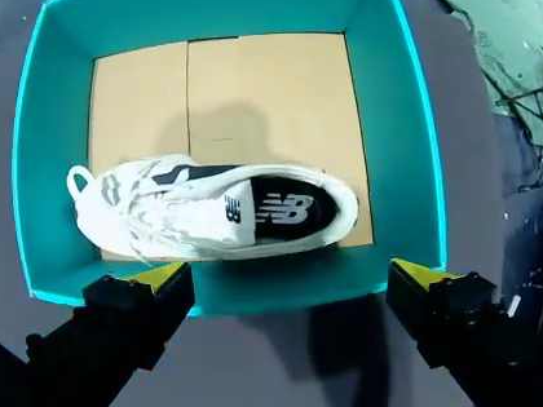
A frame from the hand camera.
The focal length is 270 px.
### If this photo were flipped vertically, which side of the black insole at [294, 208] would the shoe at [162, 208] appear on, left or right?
left

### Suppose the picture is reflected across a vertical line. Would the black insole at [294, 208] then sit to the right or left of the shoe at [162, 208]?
left

